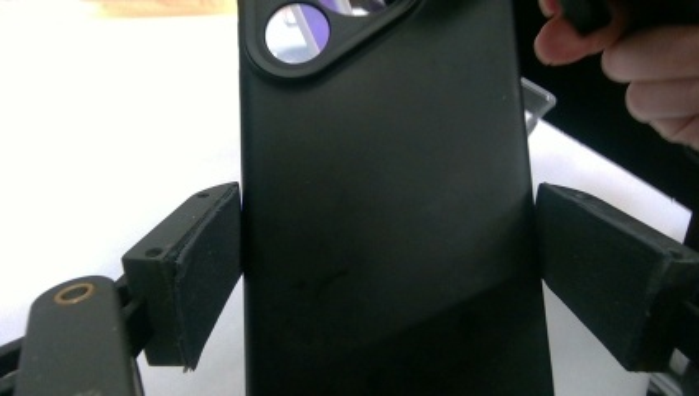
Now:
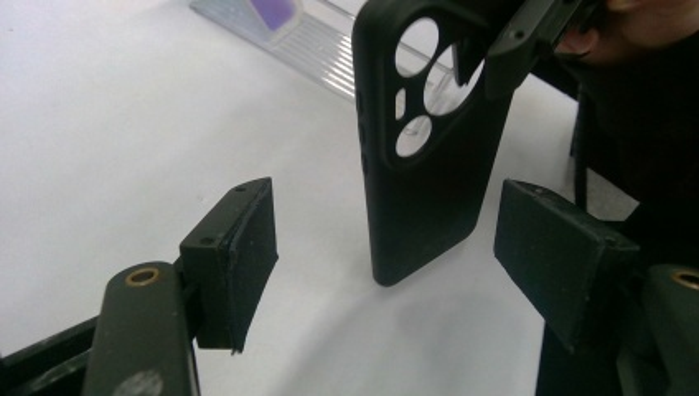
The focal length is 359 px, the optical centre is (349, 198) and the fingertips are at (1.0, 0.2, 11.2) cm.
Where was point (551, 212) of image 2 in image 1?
[600, 220]
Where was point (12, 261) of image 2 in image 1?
out of view
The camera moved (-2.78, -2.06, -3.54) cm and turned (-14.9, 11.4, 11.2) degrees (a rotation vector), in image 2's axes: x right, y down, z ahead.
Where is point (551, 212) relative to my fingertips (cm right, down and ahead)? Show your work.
Same point in image 1: (600, 220)
Lens distortion: small
Corrected for the turn = (600, 220) rotated by (14.9, -11.4, -11.2) degrees = (503, 89)
Parallax in y = 89 - 212 = -123 px
Pixels from centre = 89 - 198 = -109 px
Depth = (focal length * move down - pixels from centre * move ahead) / parallax = (359 * (-2.06) - (-109) * (-3.54)) / (-123) = (-739.54 - 385.86) / (-123) = -1125.4 / (-123) = 9.1 cm
Right of the camera = (x - centre x) * depth / focal length = (551 - 349) * 9.1 / 359 = 5.1 cm
Down from the camera = (y - centre y) * depth / focal length = (212 - 198) * 9.1 / 359 = 0.4 cm
Offset = (right, down, depth) - fingertips = (5.1, 0.4, 9.1) - (1.0, 0.2, 11.2) = (4.1, 0.2, -2.1) cm
Between the fingers? maybe
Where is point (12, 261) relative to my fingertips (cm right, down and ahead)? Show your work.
Same point in image 1: out of view, so can't triangulate
Estimated depth ~ 18.3 cm
Right of the camera ~ -17.4 cm
Down from the camera ~ 3.3 cm
Offset = (right, down, depth) - fingertips = (-17.4, 3.3, 18.3) - (1.0, 0.2, 11.2) = (-18.4, 3.1, 7.1) cm
Between the fingers? no
